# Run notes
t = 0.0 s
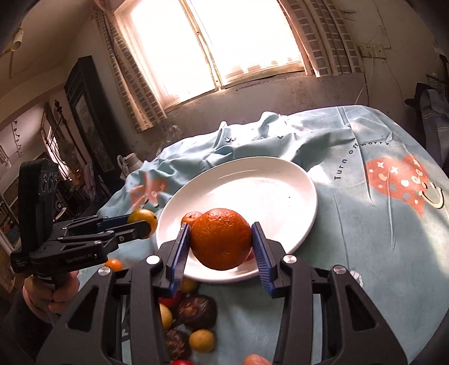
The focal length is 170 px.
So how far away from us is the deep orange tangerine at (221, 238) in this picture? Approximately 10 cm
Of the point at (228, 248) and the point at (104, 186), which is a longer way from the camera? The point at (104, 186)
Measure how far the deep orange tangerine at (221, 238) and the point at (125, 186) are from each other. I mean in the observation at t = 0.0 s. Approximately 47 cm
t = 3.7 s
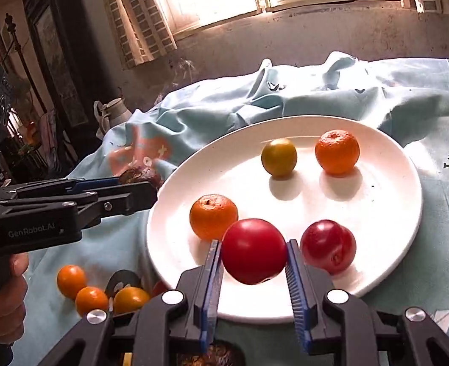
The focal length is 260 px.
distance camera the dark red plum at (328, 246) Approximately 16 cm
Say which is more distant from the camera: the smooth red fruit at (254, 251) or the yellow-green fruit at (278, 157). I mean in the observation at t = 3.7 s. The yellow-green fruit
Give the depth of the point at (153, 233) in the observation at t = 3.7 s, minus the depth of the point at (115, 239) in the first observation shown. 10 cm
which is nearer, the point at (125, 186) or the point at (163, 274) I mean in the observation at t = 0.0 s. The point at (163, 274)
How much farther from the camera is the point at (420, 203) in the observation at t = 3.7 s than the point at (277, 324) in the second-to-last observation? 3 cm
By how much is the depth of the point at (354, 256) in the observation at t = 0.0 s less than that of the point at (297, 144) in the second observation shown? 17 cm
